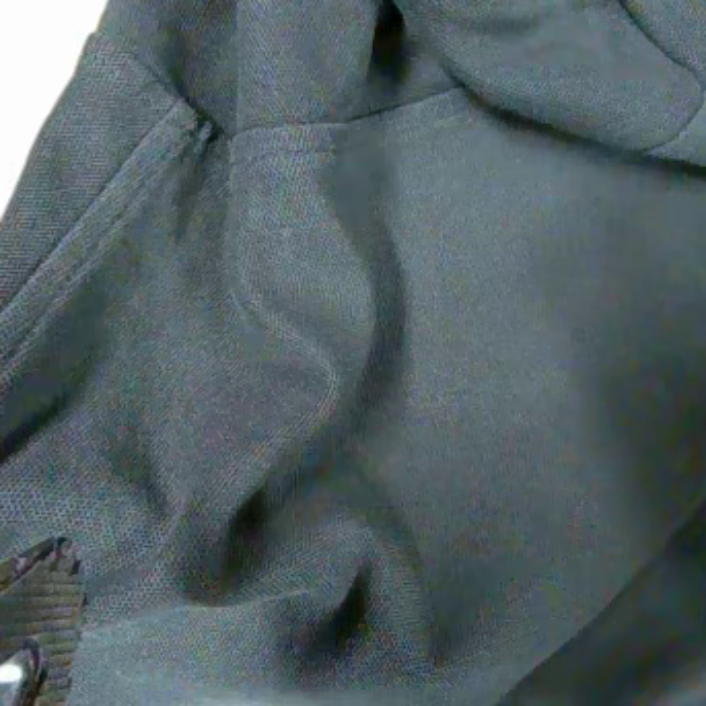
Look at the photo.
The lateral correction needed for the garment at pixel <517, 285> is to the right.
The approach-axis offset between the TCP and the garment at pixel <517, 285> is 4 inches.
